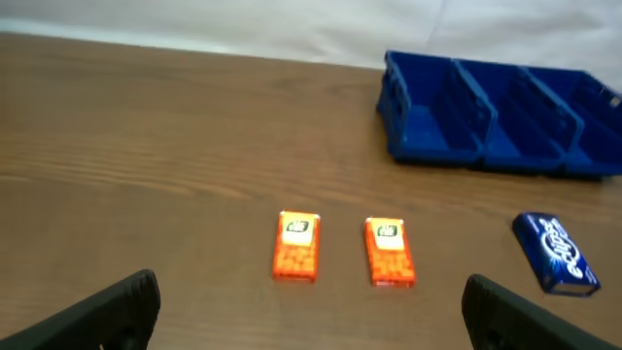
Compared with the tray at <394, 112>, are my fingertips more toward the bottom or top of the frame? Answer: Bottom.
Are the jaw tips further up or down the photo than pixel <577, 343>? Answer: Up.
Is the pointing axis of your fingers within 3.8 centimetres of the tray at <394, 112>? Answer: No.
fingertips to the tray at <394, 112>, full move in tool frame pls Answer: Right by 8.9 centimetres, then down by 2.8 centimetres, then forward by 31.4 centimetres.
